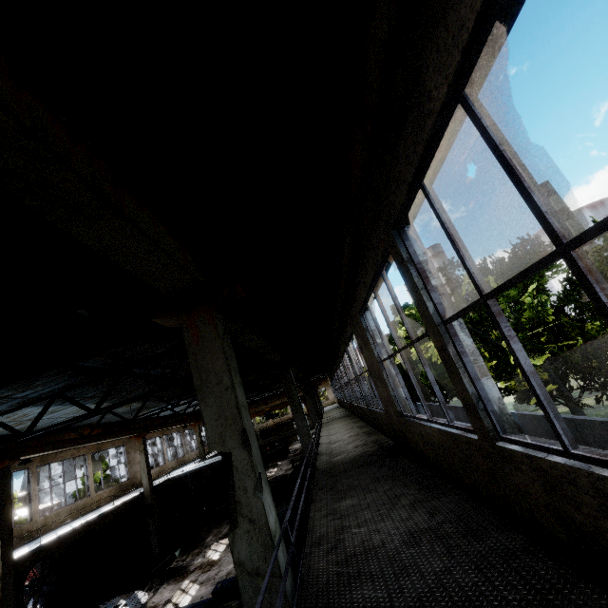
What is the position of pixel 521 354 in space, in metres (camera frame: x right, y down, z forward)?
(1.74, 0.41, 2.44)

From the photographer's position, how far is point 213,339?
398 cm

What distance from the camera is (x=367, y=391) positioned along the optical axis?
1176cm

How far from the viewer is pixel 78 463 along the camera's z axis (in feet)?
195

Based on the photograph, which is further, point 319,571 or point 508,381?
point 508,381

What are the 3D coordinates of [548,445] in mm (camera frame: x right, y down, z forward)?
(1983, 1144, 2465)

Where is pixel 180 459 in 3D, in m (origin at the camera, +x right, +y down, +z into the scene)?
(-12.95, 16.23, 31.77)

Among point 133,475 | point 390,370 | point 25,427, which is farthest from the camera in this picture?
point 133,475

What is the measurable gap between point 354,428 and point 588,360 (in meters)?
10.2

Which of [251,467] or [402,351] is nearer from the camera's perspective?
[251,467]

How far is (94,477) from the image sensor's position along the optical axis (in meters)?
41.3

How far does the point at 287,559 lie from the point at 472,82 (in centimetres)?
474

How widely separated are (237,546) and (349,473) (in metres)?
4.88

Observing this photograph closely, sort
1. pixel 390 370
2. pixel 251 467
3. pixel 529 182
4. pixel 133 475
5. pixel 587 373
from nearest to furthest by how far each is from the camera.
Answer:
pixel 529 182 → pixel 251 467 → pixel 390 370 → pixel 587 373 → pixel 133 475

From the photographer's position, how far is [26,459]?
11.8 m

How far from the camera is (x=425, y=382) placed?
914 inches

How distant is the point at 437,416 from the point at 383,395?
1339 centimetres

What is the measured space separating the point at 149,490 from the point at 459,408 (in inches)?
813

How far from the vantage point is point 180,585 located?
47.8 feet

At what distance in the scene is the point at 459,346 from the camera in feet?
11.1

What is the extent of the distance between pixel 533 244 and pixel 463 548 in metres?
16.0

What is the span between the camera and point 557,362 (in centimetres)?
1305
